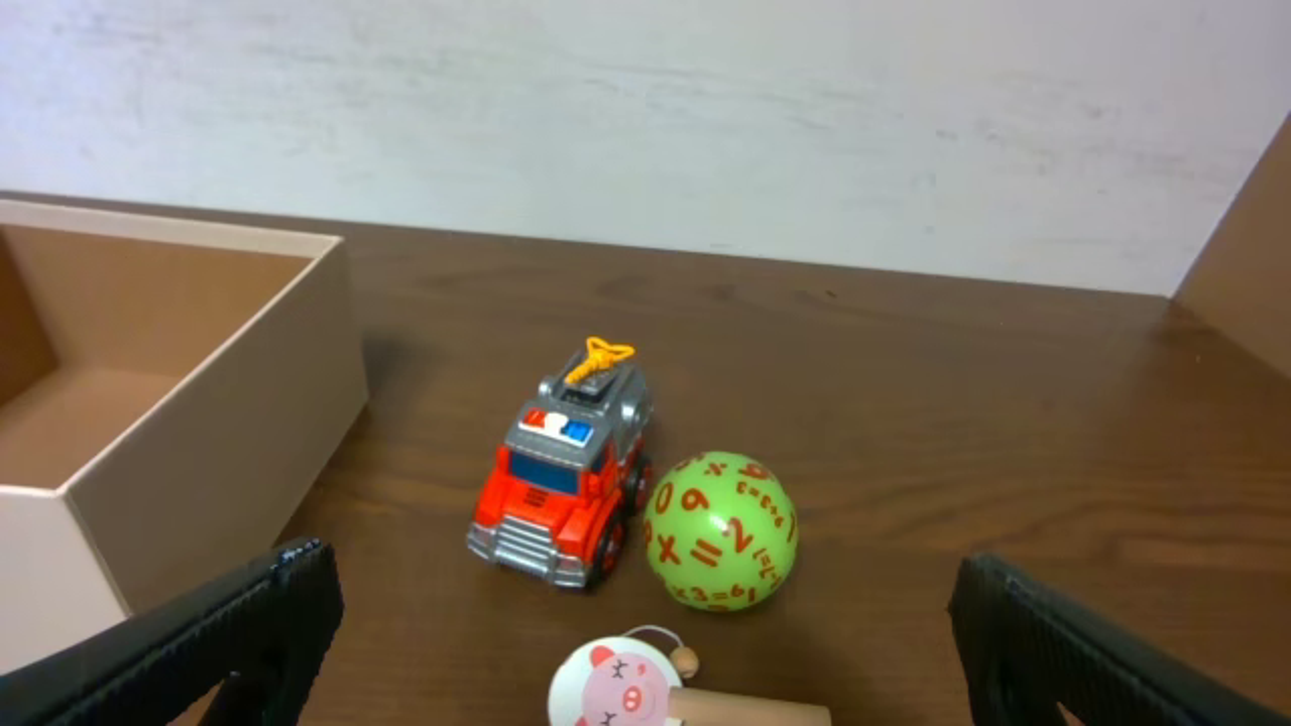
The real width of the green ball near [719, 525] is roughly 61 millimetres.
